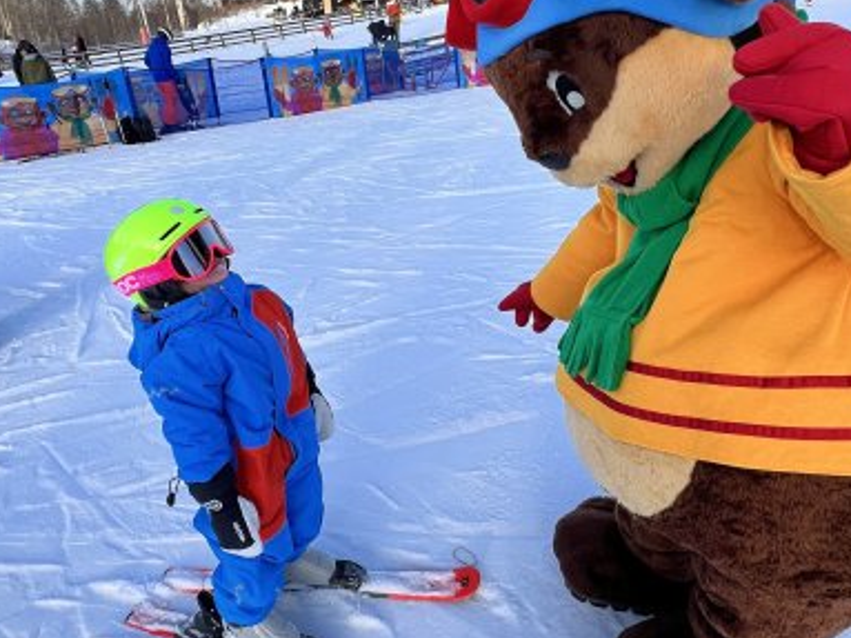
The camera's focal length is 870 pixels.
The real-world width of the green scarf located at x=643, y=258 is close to 15 centimetres.
